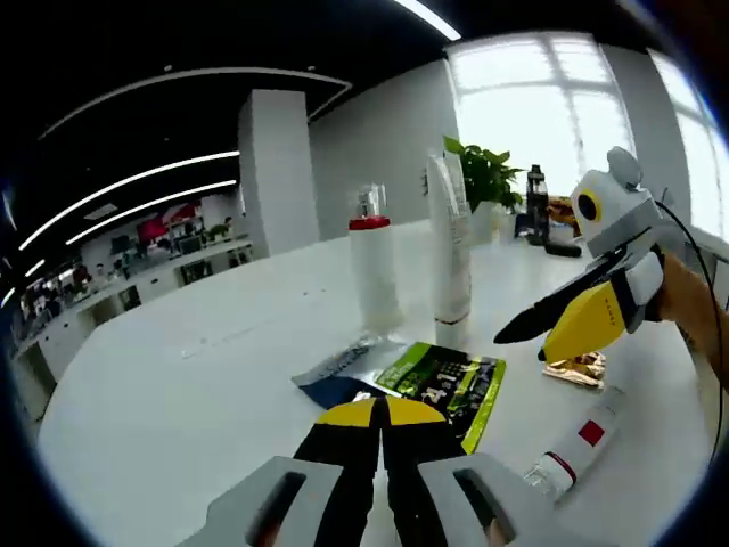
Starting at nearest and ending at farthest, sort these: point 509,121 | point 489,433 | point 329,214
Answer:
point 489,433, point 509,121, point 329,214

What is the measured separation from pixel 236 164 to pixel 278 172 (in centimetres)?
164.8

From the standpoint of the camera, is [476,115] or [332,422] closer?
[332,422]

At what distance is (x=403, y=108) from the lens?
90.80 inches

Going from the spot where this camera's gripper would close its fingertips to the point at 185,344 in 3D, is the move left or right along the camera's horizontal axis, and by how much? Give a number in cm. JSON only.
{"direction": "left", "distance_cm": 45.1}

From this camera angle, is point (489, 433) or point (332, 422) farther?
point (489, 433)

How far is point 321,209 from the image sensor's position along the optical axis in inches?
149.32

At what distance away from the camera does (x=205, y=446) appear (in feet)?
0.52

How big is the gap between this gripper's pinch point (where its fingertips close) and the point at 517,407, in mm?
176

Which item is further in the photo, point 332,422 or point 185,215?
point 185,215

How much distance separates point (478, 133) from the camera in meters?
1.83

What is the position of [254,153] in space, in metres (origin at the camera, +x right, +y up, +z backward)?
(-1.380, 1.534, -2.200)

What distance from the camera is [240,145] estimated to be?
8.093 ft

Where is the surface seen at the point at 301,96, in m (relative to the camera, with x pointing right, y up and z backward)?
(-0.928, 2.401, -2.220)

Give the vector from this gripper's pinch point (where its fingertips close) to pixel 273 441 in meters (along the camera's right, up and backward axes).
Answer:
(-0.096, -0.100, -0.060)

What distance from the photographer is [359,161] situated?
3.01m

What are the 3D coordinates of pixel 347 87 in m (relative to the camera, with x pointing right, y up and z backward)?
(-0.307, 2.273, -2.028)

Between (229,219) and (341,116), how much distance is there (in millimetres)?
3070

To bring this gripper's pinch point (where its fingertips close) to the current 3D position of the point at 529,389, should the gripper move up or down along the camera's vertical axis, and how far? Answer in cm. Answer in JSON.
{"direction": "down", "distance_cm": 6.4}

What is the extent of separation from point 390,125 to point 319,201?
5.900ft

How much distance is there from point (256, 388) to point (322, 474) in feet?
0.94

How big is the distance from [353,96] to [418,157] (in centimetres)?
118.9

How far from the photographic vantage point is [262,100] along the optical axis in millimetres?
1930

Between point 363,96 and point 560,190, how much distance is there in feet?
9.01

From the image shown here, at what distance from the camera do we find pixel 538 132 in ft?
4.68

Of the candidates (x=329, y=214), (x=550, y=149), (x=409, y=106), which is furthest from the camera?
(x=329, y=214)

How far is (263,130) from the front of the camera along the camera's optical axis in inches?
87.12
